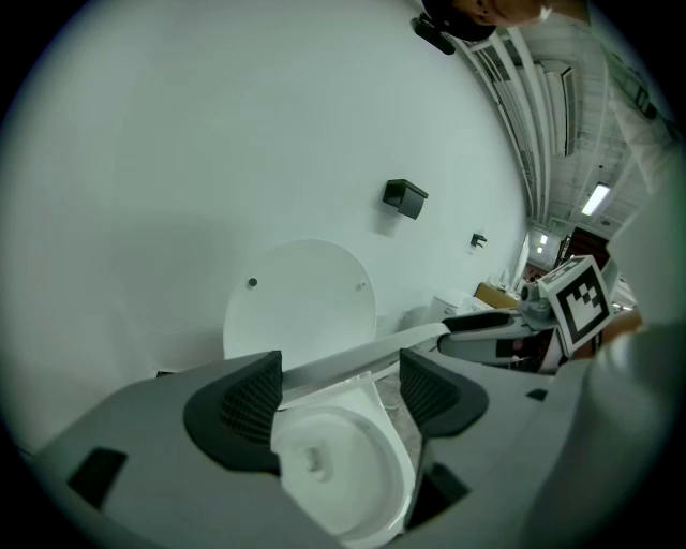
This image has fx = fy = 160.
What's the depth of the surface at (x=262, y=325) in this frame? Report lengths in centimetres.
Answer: Approximately 30 centimetres.
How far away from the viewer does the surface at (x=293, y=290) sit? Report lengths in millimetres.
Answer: Approximately 320 millimetres.
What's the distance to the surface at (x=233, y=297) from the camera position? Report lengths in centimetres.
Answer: Approximately 26 centimetres.
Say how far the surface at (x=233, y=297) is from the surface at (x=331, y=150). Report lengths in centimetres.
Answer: Approximately 56 centimetres.
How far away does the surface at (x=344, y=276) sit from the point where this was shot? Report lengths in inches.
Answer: Approximately 15 inches.
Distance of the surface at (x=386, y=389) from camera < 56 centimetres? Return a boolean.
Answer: False
